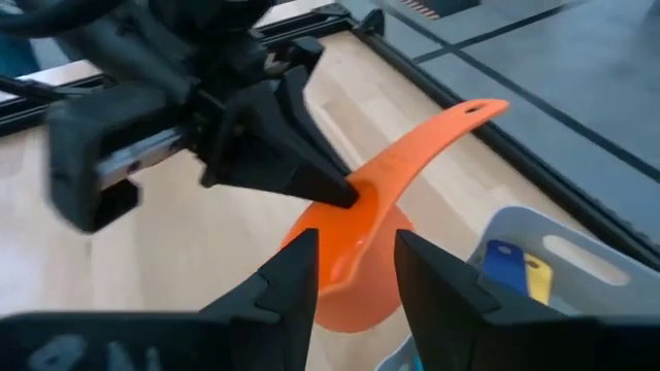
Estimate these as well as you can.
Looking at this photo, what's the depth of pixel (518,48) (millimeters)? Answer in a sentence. In this image, the depth of pixel (518,48) is roughly 2109 millimeters.
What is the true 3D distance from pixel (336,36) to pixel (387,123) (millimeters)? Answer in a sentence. Taking depth into account, pixel (336,36) and pixel (387,123) are 264 millimeters apart.
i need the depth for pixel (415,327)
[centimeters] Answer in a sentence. The depth of pixel (415,327) is 8.7 centimeters.
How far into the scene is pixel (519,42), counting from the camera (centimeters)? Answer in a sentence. Looking through the camera, pixel (519,42) is about 215.9 centimeters away.
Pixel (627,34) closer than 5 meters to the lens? yes
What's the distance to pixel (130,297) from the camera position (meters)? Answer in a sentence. Pixel (130,297) sits 0.332 meters from the camera.
